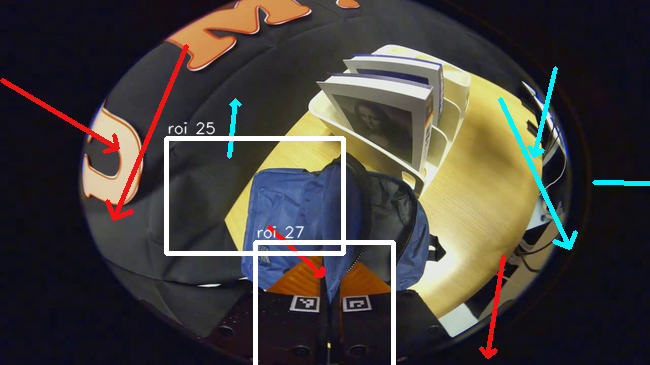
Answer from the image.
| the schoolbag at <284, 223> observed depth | 12 in |
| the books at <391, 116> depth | 7 in |
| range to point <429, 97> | 4 in |
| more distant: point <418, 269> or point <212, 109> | Point <212, 109> |
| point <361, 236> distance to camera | 4 in |
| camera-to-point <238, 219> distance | 21 in |
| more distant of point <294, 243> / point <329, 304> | Point <294, 243> |
